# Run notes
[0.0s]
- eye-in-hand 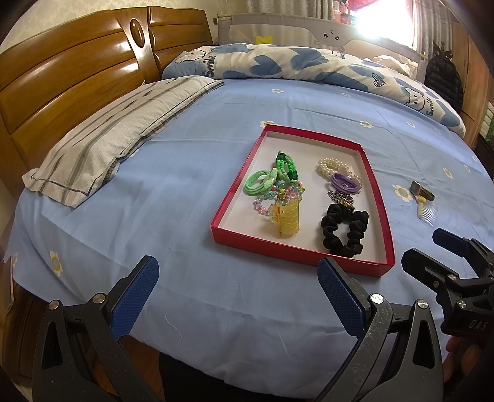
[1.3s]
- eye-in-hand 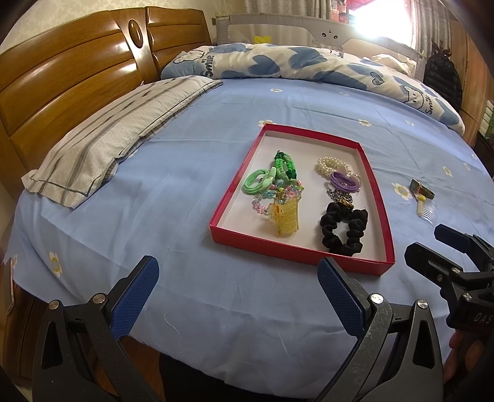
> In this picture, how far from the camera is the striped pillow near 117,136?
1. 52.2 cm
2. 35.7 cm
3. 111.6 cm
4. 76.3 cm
2
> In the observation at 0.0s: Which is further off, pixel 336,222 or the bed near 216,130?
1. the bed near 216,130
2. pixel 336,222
1
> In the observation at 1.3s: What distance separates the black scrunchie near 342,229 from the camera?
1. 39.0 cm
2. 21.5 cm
2
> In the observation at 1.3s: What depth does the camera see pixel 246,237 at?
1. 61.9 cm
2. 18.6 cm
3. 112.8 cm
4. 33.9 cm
2
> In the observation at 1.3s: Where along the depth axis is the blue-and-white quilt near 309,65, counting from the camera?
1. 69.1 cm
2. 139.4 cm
1
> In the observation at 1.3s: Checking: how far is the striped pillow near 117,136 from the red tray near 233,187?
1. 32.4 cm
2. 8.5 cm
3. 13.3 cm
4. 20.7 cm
1
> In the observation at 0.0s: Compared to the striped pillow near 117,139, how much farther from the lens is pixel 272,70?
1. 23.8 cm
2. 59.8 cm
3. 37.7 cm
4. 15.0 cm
3
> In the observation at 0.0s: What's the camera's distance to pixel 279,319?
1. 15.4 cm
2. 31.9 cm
1
